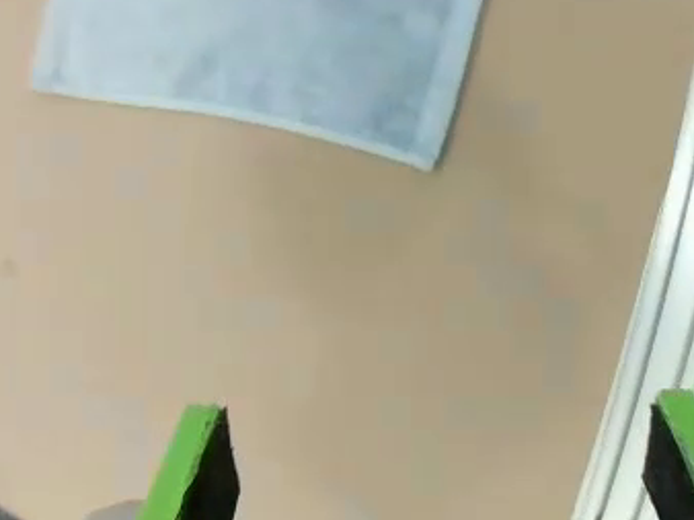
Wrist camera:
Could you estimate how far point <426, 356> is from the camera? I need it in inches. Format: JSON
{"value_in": 18.7}
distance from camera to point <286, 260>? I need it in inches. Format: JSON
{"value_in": 19.9}
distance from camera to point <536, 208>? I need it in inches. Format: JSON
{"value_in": 17.1}
